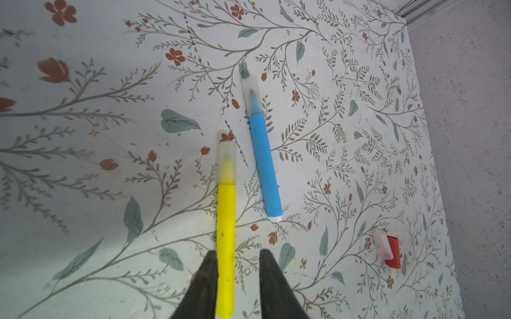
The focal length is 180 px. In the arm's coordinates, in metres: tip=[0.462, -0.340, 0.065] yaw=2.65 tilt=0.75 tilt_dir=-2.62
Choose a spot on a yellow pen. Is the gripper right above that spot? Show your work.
Yellow pen: at (226, 221)
Spot straight below the gripper: (205, 233)
Gap right in the image ≈ 0.014 m
Gap up in the image ≈ 0.011 m
Image right, in the arm's axes = (cos(yaw), sin(yaw)) = (cos(2.65), sin(2.65)) = (-0.882, 0.472)
Image up, in the arm's axes = (-sin(yaw), cos(yaw)) = (-0.472, -0.882)
Move = gap right × image right + gap up × image up = 0.014 × (-0.882, 0.472) + 0.011 × (-0.472, -0.882) = (-0.018, -0.003) m
Target = tip + move = (0.462, -0.340) + (-0.018, -0.003) = (0.444, -0.343) m
Length of the move = √((-0.018)² + (-0.003)²) = 0.018 m
Lined up (within 0.02 m)? 0.018 < 0.02, so yes
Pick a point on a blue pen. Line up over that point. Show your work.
Blue pen: at (264, 163)
Spot straight below the gripper: (205, 233)
Gap right in the image ≈ 0.052 m
Gap up in the image ≈ 0.057 m
Image right, in the arm's axes = (cos(yaw), sin(yaw)) = (cos(2.65), sin(2.65)) = (-0.882, 0.472)
Image up, in the arm's axes = (-sin(yaw), cos(yaw)) = (-0.472, -0.882)
Move = gap right × image right + gap up × image up = 0.052 × (-0.882, 0.472) + 0.057 × (-0.472, -0.882) = (-0.073, -0.026) m
Target = tip + move = (0.462, -0.340) + (-0.073, -0.026) = (0.389, -0.366) m
Length of the move = √((-0.073)² + (-0.026)²) = 0.077 m
Lined up already (within 0.02 m)? 0.077 ≥ 0.02, so no
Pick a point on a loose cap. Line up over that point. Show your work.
Loose cap: at (381, 246)
Spot straight below the gripper: (205, 233)
Gap right in the image ≈ 0.248 m
Gap up in the image ≈ -0.040 m
Image right, in the arm's axes = (cos(yaw), sin(yaw)) = (cos(2.65), sin(2.65)) = (-0.882, 0.472)
Image up, in the arm's axes = (-sin(yaw), cos(yaw)) = (-0.472, -0.882)
Move = gap right × image right + gap up × image up = 0.248 × (-0.882, 0.472) + (-0.040) × (-0.472, -0.882) = (-0.200, 0.152) m
Target = tip + move = (0.462, -0.340) + (-0.200, 0.152) = (0.262, -0.188) m
Length of the move = √((-0.200)² + 0.152²) = 0.251 m
Lined up already (within 0.02 m)? 0.251 ≥ 0.02, so no
